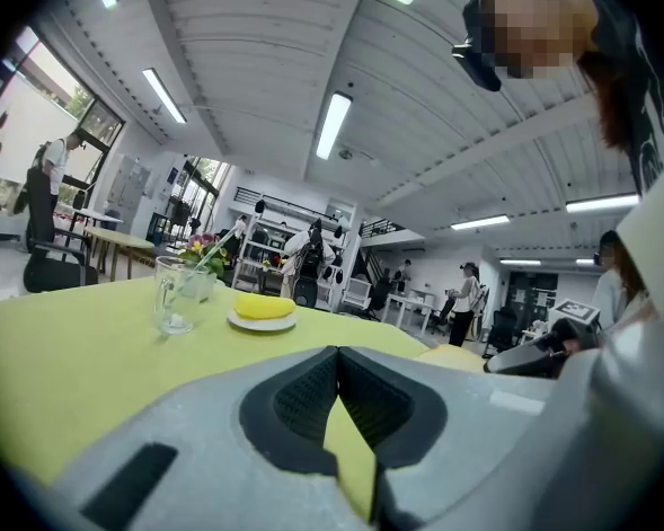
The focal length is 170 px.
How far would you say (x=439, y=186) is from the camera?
2.601m

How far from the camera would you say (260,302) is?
0.349 meters

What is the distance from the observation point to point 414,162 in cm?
230.5

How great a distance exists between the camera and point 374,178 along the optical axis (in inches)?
122.72

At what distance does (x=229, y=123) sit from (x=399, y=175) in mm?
3229

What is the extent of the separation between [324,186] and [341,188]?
40.2 cm

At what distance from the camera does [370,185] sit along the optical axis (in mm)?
3401

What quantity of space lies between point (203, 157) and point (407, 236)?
5.960 metres

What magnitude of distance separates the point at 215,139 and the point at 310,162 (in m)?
2.022

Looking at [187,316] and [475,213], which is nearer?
[187,316]

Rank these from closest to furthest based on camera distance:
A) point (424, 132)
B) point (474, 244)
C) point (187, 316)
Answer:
point (187, 316)
point (424, 132)
point (474, 244)

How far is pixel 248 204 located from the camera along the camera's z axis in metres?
5.202

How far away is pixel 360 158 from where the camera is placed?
2630 mm

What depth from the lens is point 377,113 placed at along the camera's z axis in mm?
1645

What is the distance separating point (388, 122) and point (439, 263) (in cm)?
419.7

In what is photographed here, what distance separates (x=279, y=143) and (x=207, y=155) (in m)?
1.980

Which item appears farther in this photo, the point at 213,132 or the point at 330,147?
the point at 213,132

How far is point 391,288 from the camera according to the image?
12.077 feet

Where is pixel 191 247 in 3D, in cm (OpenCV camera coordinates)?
(-30.6, -3.9, 31.1)

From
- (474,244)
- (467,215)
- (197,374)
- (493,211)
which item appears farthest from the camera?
(474,244)

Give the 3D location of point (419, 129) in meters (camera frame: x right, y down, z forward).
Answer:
(1.098, -1.734, 1.655)

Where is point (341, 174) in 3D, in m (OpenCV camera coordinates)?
(0.179, -1.911, 3.302)

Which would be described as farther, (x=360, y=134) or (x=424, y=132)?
(x=360, y=134)
